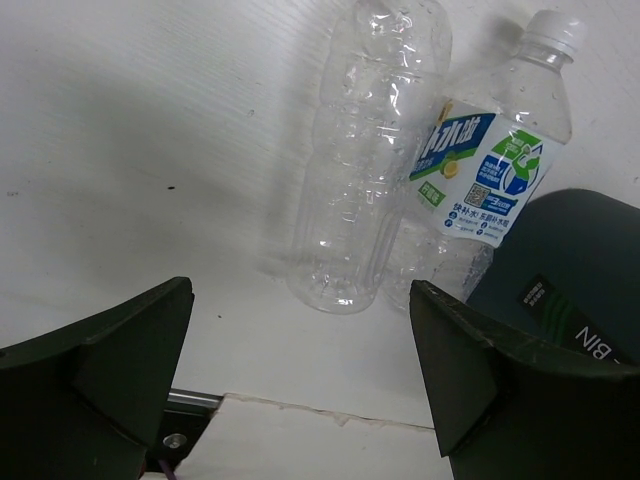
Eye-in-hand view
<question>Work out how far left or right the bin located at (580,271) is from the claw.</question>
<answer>The arm's lateral step to align the jaws with the bin located at (580,271) is 18.2 cm to the right.</answer>
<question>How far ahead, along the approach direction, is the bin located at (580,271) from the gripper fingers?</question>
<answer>The axial distance from the jaws to the bin located at (580,271) is 6.8 cm.</answer>
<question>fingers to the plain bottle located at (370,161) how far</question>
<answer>Measured at the fingertips, my distance to the plain bottle located at (370,161) is 8.8 cm.</answer>
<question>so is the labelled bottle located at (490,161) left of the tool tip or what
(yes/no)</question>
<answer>no</answer>
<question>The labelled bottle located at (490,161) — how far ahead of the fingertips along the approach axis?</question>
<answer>Measured along the approach axis, the fingertips are short of the labelled bottle located at (490,161) by 9.2 cm.</answer>
